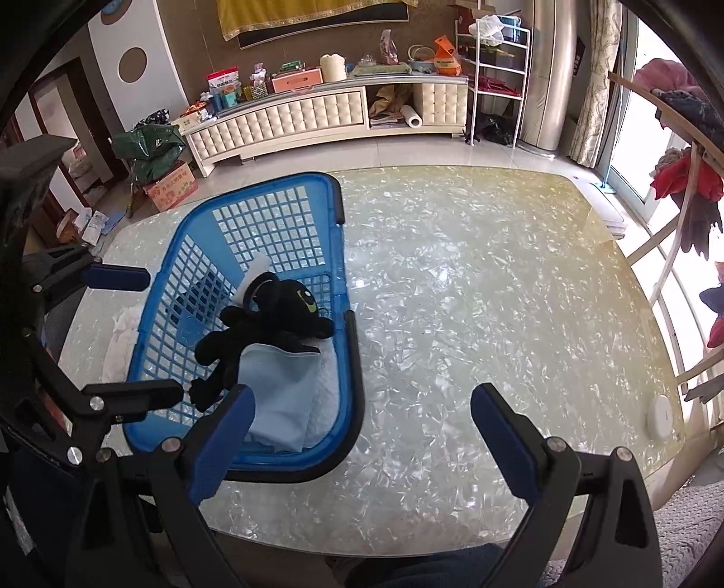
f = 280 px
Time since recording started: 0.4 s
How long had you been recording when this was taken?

I had been recording for 0.4 s.

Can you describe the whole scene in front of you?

I see a table with a pale, pearly patterned surface, and on it a blue plastic basket holding a black plush toy and some cloths. Dark gripper fingers reach in from the left and the bottom. Behind the table is a room with a long cream cabinet covered in assorted items, a white shelf rack, and clothes hanging on the right.

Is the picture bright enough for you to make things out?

Yes, the room is well lit, with bright daylight coming in on the right.

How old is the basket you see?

I can't tell its age from a photo.

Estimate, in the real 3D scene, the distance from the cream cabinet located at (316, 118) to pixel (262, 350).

154.1 centimetres.

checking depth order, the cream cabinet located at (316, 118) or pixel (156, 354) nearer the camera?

Pixel (156, 354).

